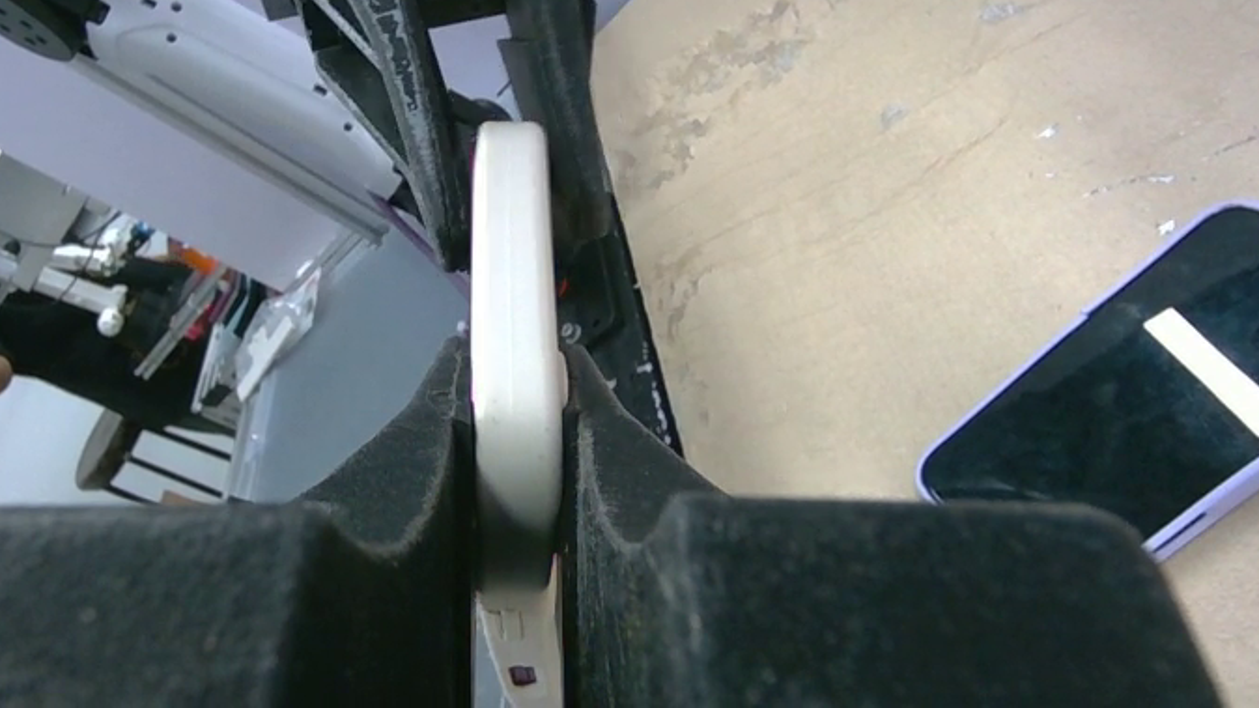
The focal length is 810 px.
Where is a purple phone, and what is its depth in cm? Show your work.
Position in the image: (1144, 426)
Edges: (1080, 319), (1236, 506)
Size in pixels = √((1236 − 1080)² + (506 − 319)²) = 244 px
Actual size ≈ 7.5 cm
Depth = focal length × actual size / size in pixels = 810 × 7.5 / 244 = 24.9 cm
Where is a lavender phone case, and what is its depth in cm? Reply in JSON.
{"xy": [1220, 501], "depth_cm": 24.0}
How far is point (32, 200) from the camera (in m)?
1.175
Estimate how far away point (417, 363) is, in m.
0.699
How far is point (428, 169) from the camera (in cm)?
14.2
